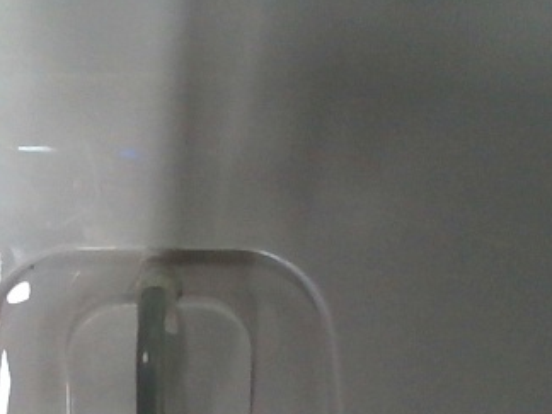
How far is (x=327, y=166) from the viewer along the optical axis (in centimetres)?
18.6

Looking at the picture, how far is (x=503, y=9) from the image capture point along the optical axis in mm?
190

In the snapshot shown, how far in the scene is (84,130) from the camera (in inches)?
6.81

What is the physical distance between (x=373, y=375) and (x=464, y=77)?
0.088 meters

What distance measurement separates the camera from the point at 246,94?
179mm

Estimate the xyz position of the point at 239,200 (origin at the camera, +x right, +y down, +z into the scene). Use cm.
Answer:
(-1.0, -0.2, 18.3)

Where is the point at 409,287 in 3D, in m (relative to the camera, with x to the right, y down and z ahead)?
(0.038, 0.024, 0.196)

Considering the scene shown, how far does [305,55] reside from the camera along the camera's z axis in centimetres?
18.1

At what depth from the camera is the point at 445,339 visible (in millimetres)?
200

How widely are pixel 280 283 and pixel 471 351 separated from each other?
0.205 feet

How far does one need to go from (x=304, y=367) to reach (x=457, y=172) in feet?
0.230

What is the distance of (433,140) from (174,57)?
2.94 inches

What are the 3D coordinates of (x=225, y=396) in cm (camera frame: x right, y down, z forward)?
(-1.5, 5.5, 18.8)

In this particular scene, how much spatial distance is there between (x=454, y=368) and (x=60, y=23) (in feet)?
0.488

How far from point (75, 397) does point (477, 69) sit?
5.70 inches

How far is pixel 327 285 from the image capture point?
19.1cm

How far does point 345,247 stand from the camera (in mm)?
190

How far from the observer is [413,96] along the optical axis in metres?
0.188
